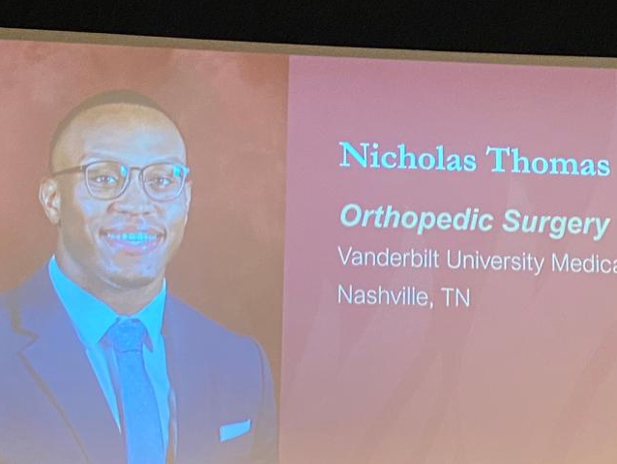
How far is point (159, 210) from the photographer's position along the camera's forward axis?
34.7 feet

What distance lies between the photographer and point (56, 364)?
10298 mm

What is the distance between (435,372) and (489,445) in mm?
699

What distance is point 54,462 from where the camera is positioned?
10.1 meters

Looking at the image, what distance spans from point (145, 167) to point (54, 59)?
3.60 ft

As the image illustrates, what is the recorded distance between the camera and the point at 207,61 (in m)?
10.8

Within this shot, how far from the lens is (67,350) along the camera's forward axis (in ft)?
33.9

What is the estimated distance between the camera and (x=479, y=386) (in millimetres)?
10379

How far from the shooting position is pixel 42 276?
10428mm

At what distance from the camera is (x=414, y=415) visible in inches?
406

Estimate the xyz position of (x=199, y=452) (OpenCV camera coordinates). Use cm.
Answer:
(-82, 166, 1018)

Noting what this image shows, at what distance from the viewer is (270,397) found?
10283 millimetres

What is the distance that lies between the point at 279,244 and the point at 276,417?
1333mm

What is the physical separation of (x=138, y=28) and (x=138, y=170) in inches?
44.6

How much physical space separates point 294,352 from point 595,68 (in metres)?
3.36

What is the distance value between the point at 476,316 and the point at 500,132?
1.50 meters

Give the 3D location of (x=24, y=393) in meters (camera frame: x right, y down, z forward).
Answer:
(-2.12, 1.21, 10.22)

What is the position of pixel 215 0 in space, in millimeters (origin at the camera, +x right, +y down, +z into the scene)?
(-736, -1832, 10912)
